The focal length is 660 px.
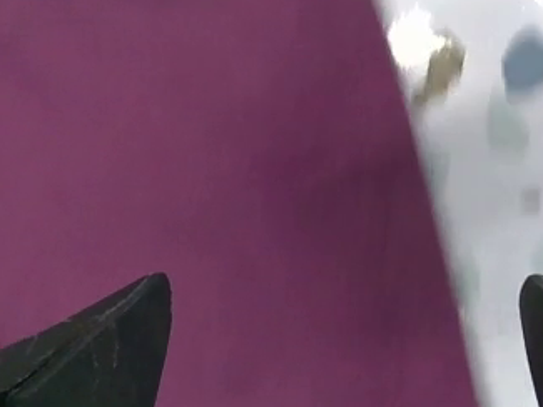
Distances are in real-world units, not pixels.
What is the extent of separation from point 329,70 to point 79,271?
0.327 feet

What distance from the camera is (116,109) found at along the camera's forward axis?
0.19 m

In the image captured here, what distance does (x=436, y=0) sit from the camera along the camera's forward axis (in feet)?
0.52

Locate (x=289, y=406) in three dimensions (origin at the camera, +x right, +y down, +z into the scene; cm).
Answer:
(0.6, 6.1, 19.9)

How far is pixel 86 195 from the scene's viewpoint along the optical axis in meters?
0.20

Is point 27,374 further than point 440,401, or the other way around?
point 440,401

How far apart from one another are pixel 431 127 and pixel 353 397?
8.3 cm

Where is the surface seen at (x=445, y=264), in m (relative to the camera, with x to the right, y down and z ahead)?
(0.047, 0.017, 0.175)

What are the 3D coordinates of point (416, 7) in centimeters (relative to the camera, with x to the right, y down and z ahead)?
(3.6, -4.9, 16.1)

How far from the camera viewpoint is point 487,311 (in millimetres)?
175

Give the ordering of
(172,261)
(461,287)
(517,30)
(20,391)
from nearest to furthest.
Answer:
1. (20,391)
2. (517,30)
3. (461,287)
4. (172,261)

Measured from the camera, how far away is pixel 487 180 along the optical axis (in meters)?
0.17

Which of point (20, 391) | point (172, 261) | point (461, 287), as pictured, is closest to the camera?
point (20, 391)

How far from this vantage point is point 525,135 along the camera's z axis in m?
0.16

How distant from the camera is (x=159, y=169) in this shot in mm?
192

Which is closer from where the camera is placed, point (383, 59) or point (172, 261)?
point (383, 59)

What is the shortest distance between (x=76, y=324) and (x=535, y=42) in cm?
12.1

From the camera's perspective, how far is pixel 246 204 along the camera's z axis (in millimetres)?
186

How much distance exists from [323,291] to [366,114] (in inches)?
2.03

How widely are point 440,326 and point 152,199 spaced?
9.0 cm

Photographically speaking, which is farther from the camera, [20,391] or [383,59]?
[383,59]

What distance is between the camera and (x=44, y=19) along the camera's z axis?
0.19m

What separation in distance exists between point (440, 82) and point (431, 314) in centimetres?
6.3
